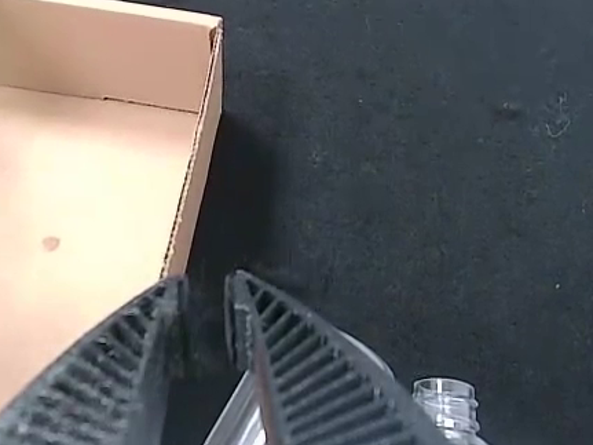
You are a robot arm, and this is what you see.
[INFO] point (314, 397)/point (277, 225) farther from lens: Point (277, 225)
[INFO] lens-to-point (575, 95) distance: 10.9 inches
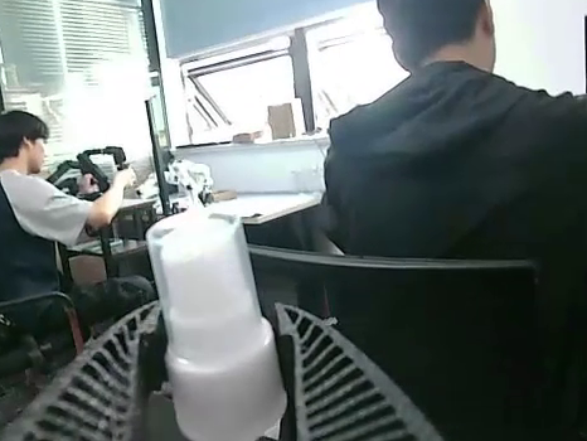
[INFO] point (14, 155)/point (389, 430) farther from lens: Point (14, 155)
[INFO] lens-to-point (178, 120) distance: 124.9 inches
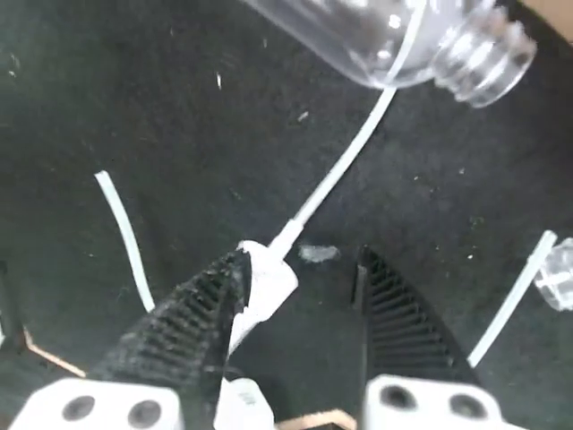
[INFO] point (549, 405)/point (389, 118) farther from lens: Point (549, 405)
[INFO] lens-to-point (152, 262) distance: 6.0 inches
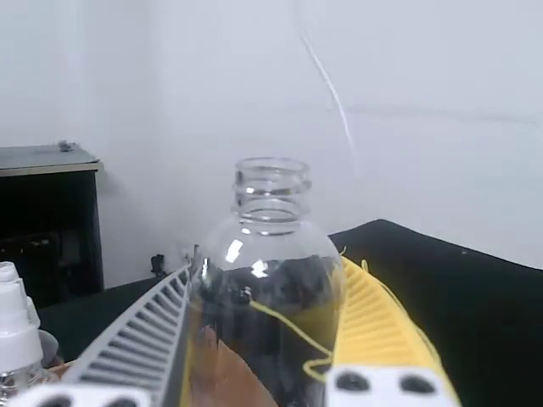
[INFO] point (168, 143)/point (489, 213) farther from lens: Point (168, 143)
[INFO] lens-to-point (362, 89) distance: 31.2 inches
